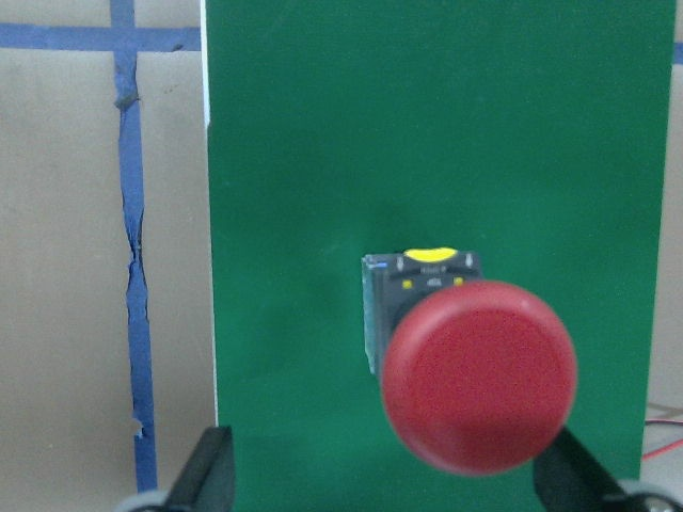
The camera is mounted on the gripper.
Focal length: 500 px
Question: how far is the yellow button seen at 421,255 off the gripper centerline, left or right? Tell me briefly.
Answer: Something like 1.1 centimeters to the right.

